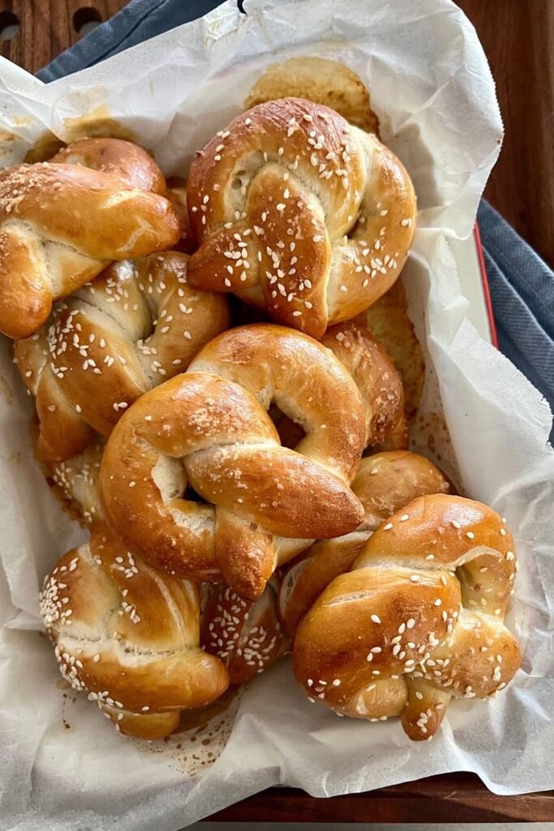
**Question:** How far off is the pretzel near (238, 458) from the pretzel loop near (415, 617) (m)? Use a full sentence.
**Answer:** The distance separating the pretzel loop near (415, 617) and the pretzel near (238, 458) is roughly 0.085 m.

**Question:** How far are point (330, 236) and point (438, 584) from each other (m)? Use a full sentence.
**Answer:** Point (330, 236) and point (438, 584) sit about 0.135 m from each other.

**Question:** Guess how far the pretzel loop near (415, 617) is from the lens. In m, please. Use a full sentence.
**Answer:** The pretzel loop near (415, 617) has a depth from the camera of 0.415 m.

